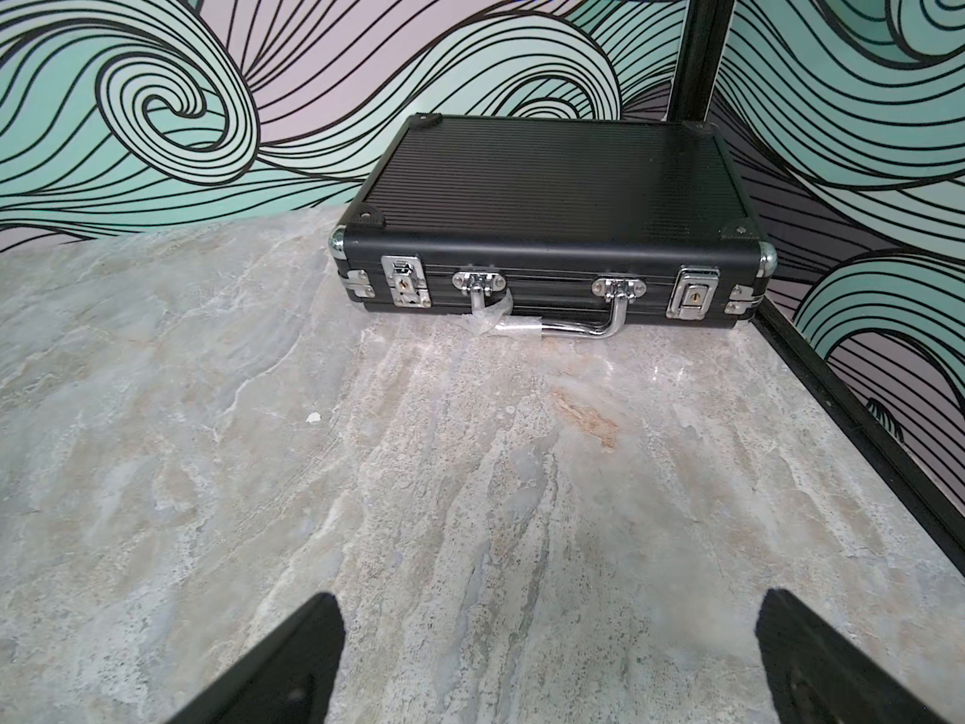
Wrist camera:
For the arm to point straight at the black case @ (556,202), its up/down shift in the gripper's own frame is 5.4 cm up.
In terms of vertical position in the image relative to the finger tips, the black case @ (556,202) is further up.
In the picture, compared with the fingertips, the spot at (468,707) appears lower.
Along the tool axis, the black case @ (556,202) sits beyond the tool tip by 27.0 cm.
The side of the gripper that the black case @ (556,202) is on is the right.
